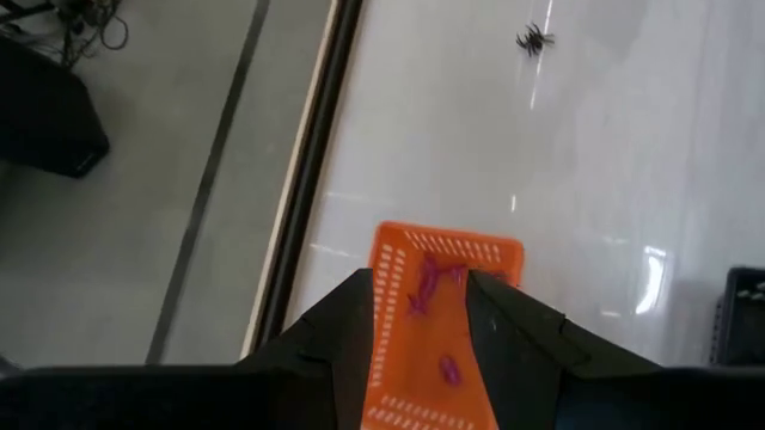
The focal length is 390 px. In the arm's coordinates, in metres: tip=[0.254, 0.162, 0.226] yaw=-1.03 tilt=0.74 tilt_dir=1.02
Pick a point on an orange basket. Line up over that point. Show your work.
Orange basket: pixel (436, 323)
Where the gripper would land: (509, 317)
Error right in the picture: about -0.059 m
Error up in the picture: about -0.003 m
Picture right, in the arm's axes = (cos(yaw), sin(yaw)) = (cos(-1.03), sin(-1.03)) = (0.515, -0.857)
Picture up, in the arm's axes = (-sin(yaw), cos(yaw)) = (0.857, 0.515)
Move = error right * picture right + error up * picture up = -0.059 * (0.515, -0.857) + (-0.003) * (0.857, 0.515) = (-0.033, 0.049) m
Target = tip + move = (0.254, 0.162) + (-0.033, 0.049) = (0.221, 0.211) m
Distance to move = sqrt((-0.033)^2 + 0.049^2) = 0.059 m
Already lined up (within 0.02 m)? 0.059 >= 0.02, so no
